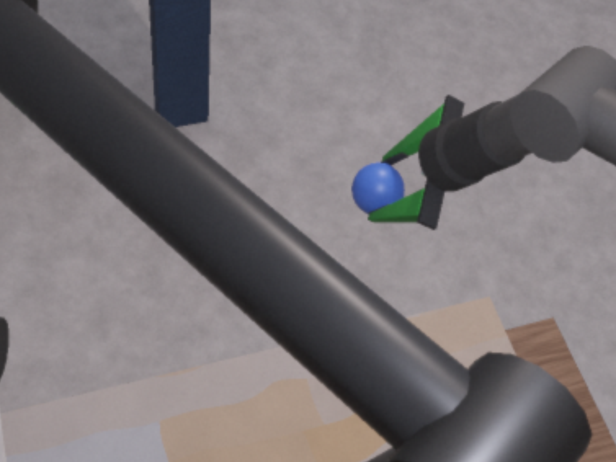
The point at (435,258) vs the ball at pixel (376,186): how much deeper into the scene is the first in m? A rough figure will do. Format: JSON Answer: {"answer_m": 1.5}
I want to know how far the point at (437,23) is from the camera. Use m. A rough figure will do. Format: JSON Answer: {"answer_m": 2.8}
How far does the point at (5,0) lie from the point of view of this shot in m? A rough figure will do. Format: JSON Answer: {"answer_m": 0.7}
Determine the distance from the ball at pixel (376,186) to the point at (435,258). Use m. A rough figure will do. Format: JSON Answer: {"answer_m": 1.5}
Could you figure out which of the point at (183,402) and the point at (363,359) is farther away? Format: JSON Answer: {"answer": "point at (183,402)"}
